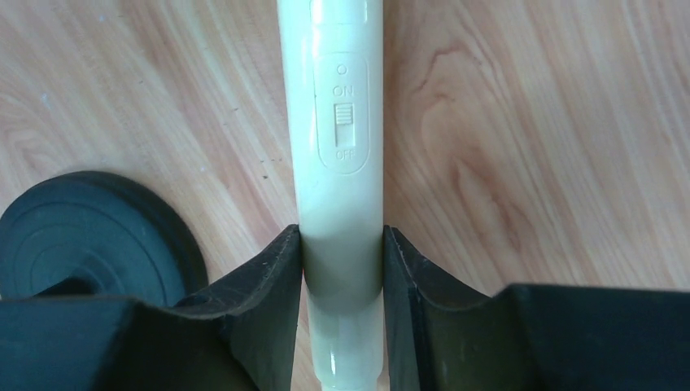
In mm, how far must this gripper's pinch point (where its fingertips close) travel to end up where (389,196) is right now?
31

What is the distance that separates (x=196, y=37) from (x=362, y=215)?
0.10 m

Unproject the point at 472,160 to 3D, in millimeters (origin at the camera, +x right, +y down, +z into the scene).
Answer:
(53, -13, 142)

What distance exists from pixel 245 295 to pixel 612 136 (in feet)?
0.47

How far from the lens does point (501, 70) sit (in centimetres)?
13.2

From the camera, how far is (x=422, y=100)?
13.9cm

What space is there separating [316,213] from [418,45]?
0.08 meters

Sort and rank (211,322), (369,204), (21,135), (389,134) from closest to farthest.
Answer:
(211,322)
(369,204)
(389,134)
(21,135)

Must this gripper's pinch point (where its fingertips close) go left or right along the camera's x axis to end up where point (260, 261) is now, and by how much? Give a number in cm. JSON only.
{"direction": "left", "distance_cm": 1.8}

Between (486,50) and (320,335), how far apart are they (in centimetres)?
12.9

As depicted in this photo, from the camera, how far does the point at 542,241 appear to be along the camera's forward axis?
145 millimetres

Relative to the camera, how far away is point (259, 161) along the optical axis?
155 millimetres

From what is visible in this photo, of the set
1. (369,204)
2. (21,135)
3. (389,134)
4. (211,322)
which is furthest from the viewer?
(21,135)

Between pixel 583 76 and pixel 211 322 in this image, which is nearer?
pixel 211 322

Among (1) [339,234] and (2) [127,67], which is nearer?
(1) [339,234]

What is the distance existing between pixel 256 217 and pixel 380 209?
0.06 m

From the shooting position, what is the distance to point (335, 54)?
10.6cm

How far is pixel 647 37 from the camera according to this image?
12.2cm

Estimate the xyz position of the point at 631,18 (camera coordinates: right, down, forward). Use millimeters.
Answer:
(102, -62, 122)

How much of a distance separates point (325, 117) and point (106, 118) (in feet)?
0.38

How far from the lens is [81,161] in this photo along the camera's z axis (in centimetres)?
17.0

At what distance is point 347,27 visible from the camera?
4.10 inches

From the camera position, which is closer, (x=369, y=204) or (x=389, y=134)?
(x=369, y=204)

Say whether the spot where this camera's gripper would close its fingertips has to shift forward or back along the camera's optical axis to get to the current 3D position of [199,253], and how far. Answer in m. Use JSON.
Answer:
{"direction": "forward", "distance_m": 0.020}

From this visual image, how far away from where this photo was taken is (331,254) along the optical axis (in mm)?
126

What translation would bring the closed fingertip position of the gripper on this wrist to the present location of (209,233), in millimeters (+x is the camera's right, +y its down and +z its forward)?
(-58, 1, 19)

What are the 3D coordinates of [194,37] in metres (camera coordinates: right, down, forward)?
(-0.062, -0.066, 0.147)
